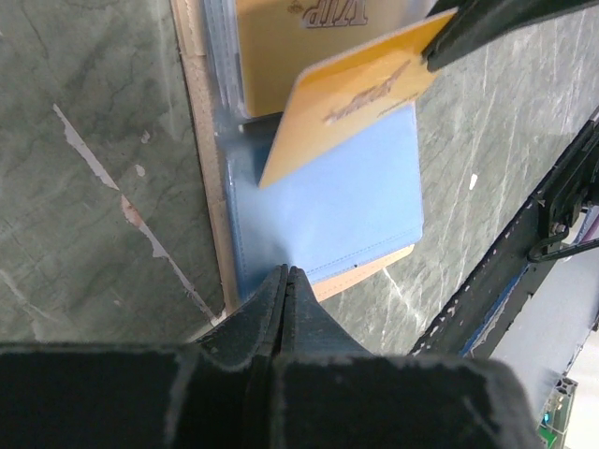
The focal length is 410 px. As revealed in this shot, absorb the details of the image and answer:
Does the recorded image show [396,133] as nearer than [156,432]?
No

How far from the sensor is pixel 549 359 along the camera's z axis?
22.49 inches

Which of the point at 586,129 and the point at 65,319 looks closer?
the point at 65,319

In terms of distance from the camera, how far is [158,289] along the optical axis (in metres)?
0.13

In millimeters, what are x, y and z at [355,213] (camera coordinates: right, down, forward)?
(22, -4, 162)

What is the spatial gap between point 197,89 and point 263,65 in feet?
0.07

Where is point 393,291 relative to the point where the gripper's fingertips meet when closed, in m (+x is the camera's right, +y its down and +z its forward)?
(0.056, 0.019, 0.073)

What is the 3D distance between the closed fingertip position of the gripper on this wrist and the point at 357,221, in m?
0.04

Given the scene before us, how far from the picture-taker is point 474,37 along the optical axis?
11.4 cm

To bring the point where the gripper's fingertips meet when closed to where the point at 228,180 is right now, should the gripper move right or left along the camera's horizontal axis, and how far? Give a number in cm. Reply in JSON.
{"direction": "left", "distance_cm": 1.8}

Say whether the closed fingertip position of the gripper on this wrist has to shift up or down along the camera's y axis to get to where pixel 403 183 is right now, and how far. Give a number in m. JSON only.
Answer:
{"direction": "up", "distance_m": 0.036}

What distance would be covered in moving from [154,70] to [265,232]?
60 mm

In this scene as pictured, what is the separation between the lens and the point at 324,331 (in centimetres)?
8.6

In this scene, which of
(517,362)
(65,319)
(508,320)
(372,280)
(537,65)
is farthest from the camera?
(517,362)

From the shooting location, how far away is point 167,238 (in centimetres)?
12.4

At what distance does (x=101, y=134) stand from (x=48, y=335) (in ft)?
0.18

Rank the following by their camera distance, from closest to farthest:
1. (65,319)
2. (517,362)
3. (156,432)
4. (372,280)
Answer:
(156,432), (65,319), (372,280), (517,362)

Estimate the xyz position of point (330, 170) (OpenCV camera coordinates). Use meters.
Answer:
(0.012, -0.020, 0.149)

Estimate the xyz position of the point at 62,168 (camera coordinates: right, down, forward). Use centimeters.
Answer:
(-5.8, -1.4, 9.9)

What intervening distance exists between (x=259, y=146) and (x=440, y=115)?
0.12 meters

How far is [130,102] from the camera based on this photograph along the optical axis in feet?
0.35

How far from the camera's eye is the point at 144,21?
0.335 feet

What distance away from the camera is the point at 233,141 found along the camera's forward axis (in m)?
0.12

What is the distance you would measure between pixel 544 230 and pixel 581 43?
152mm

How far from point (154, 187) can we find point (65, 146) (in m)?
0.03

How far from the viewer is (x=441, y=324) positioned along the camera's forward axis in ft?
0.91

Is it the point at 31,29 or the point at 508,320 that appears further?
the point at 508,320
